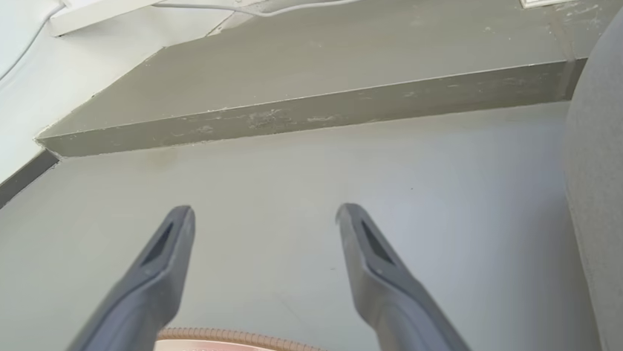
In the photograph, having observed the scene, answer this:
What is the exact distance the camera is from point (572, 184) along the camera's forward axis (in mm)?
345

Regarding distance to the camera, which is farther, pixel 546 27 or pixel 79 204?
pixel 79 204

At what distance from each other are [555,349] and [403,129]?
0.33 m

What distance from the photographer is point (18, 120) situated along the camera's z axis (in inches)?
28.30

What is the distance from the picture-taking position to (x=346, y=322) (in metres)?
0.45

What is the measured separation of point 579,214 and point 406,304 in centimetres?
32.4

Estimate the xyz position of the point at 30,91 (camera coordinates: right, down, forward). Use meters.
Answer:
(-0.607, -0.186, 0.707)

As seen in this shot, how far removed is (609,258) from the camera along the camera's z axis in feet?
0.90

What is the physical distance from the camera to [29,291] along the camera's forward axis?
0.61 m

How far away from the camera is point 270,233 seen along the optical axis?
0.55 m

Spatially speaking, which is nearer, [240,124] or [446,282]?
[446,282]

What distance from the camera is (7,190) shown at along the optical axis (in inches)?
30.71

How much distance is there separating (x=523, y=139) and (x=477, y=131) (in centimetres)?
5.6

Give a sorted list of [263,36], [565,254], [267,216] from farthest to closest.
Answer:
[263,36] → [267,216] → [565,254]

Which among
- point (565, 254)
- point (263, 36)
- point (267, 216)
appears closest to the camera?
point (565, 254)

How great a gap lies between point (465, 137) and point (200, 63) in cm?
51.7

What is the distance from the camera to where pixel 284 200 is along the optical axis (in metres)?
0.58

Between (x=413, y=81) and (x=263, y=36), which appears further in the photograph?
(x=263, y=36)

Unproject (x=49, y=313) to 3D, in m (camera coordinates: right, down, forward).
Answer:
(-0.460, 0.245, 0.568)

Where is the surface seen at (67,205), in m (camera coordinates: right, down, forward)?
(-0.526, 0.065, 0.716)

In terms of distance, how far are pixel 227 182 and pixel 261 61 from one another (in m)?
0.24

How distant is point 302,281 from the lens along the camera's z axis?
49.2 centimetres

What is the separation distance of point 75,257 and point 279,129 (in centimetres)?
45.7
